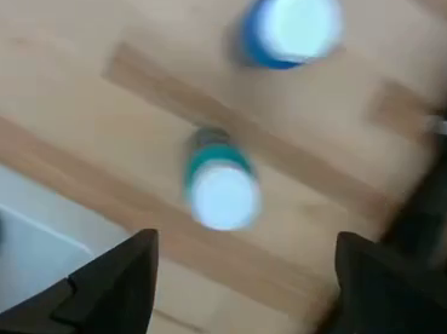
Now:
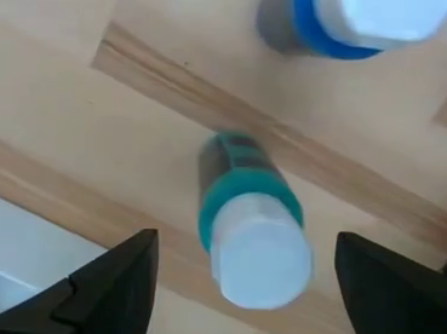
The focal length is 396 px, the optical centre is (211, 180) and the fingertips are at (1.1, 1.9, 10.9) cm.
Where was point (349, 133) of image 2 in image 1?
[299, 128]
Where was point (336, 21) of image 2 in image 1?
[266, 45]
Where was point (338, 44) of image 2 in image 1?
[272, 59]
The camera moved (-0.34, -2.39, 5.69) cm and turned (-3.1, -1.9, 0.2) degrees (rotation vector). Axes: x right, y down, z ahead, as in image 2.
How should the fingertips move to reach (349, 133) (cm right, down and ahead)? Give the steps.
In image 1: (299, 128)
Lens distortion: small
Without the rotation = (299, 128) rotated by (3.1, 1.9, -0.2) degrees = (313, 105)
Disparity in x = 313 - 349 = -36 px
Pixels from centre = 313 - 211 = 102 px
Depth = (focal length · move right - pixels from centre · move ahead) / disparity = (396 · (-0.34) - 102 · 5.69) / (-36) = (-134.64 - 580.38) / (-36) = -715.02 / (-36) = 19.9 cm
Right of the camera = (x - centre x) · depth / focal length = (349 - 211) · 19.9 / 396 = 6.9 cm
Down from the camera = (y - centre y) · depth / focal length = (133 - 180) · 19.9 / 396 = -2.4 cm
Offset = (right, down, depth) - fingertips = (6.9, -2.4, 19.9) - (1.1, 1.9, 10.9) = (5.8, -4.3, 9.0) cm
Is that point where the fingertips would close? no
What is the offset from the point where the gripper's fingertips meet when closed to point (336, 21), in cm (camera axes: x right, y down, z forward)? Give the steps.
In image 1: (266, 45)
Lens distortion: small
Without the rotation = (266, 45) rotated by (3.1, 1.9, -0.2) degrees = (280, 20)
Disparity in x = 280 - 336 = -56 px
Pixels from centre = 280 - 211 = 69 px
Depth = (focal length · move right - pixels from centre · move ahead) / disparity = (396 · (-0.34) - 69 · 5.69) / (-56) = (-134.64 - 392.61) / (-56) = -527.25 / (-56) = 9.4 cm
Right of the camera = (x - centre x) · depth / focal length = (336 - 211) · 9.4 / 396 = 3.0 cm
Down from the camera = (y - centre y) · depth / focal length = (21 - 180) · 9.4 / 396 = -3.8 cm
Offset = (right, down, depth) - fingertips = (3.0, -3.8, 9.4) - (1.1, 1.9, 10.9) = (1.9, -5.7, -1.5) cm
Is that point where the fingertips would close? no
